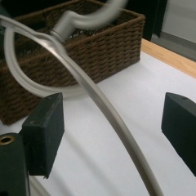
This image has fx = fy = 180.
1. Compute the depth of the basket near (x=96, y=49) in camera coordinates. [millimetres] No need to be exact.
~380 millimeters
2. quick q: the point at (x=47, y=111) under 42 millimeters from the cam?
No
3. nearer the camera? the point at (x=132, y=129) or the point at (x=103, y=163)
The point at (x=103, y=163)
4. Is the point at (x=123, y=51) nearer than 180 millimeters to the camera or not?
No
